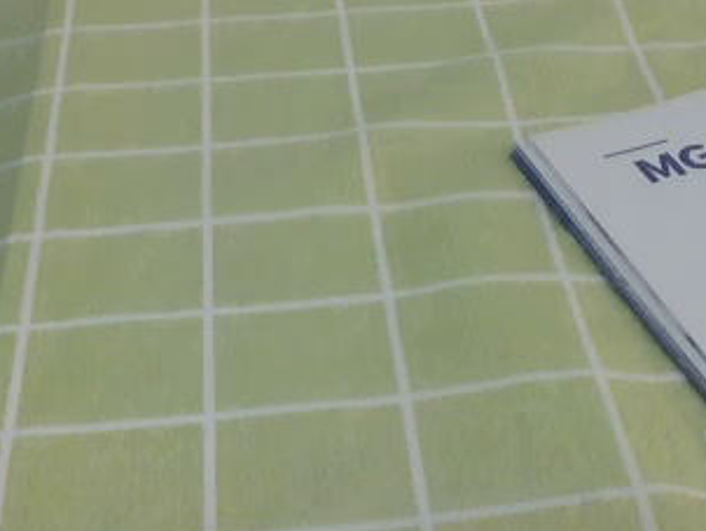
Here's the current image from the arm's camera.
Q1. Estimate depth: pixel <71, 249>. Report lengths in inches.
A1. 16.4 inches

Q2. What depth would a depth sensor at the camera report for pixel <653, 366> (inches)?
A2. 14.1 inches

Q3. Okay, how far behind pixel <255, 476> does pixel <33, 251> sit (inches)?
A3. 3.1 inches

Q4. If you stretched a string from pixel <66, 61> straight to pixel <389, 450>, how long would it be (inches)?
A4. 9.1 inches

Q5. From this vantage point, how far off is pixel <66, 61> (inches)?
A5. 19.9 inches

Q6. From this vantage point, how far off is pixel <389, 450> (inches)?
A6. 13.4 inches

